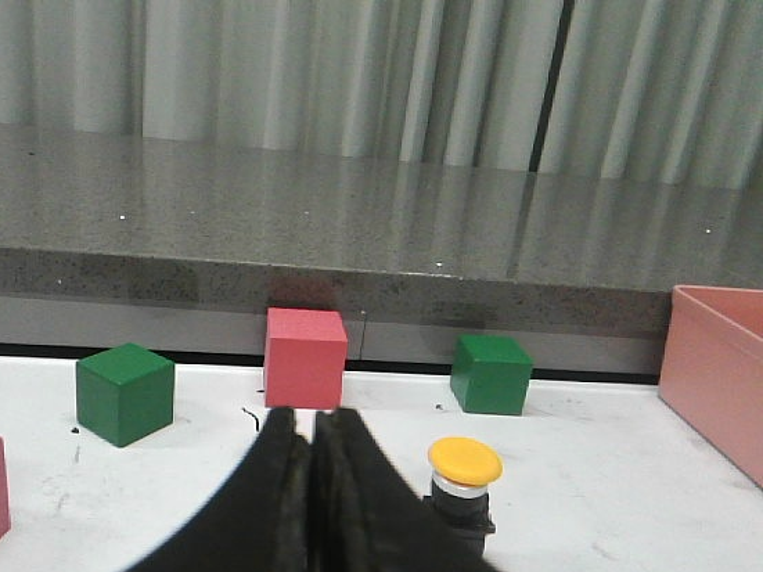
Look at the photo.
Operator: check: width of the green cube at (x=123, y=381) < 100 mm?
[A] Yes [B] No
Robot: [A] Yes
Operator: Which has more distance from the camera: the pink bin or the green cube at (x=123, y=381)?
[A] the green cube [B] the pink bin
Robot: [B] the pink bin
